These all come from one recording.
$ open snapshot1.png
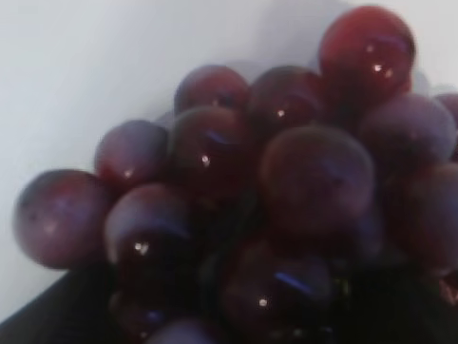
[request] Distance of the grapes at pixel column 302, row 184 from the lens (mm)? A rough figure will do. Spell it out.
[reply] sixty-nine millimetres
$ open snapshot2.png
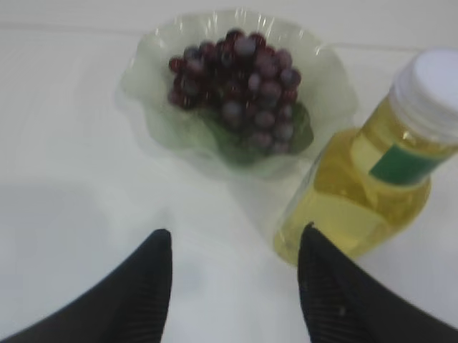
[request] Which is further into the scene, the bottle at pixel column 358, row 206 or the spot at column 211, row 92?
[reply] the spot at column 211, row 92
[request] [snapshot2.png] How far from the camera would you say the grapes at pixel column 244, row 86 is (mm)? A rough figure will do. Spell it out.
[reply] three hundred seventeen millimetres
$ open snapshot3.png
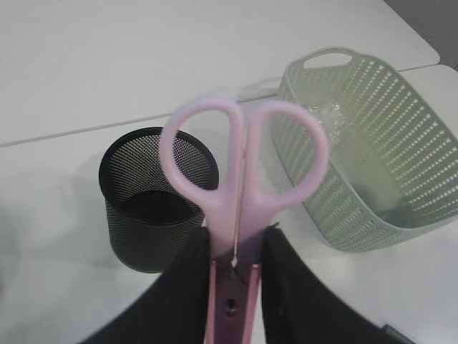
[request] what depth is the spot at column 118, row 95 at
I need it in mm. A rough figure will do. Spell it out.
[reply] four hundred twelve millimetres
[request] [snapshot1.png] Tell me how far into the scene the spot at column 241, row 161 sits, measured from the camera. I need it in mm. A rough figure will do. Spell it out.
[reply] eighty-six millimetres
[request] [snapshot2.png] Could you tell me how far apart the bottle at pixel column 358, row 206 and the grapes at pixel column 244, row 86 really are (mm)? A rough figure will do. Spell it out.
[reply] one hundred sixty-six millimetres
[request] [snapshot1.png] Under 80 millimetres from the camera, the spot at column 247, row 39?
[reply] nope
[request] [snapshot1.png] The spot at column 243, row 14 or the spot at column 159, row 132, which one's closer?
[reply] the spot at column 159, row 132
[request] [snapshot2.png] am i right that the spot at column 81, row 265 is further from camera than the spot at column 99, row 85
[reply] nope
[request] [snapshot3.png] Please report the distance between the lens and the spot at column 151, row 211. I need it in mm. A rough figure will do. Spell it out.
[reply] three hundred twenty-seven millimetres
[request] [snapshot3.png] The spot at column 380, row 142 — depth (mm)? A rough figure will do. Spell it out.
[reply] four hundred thirty-five millimetres
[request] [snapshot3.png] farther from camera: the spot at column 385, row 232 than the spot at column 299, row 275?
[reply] yep
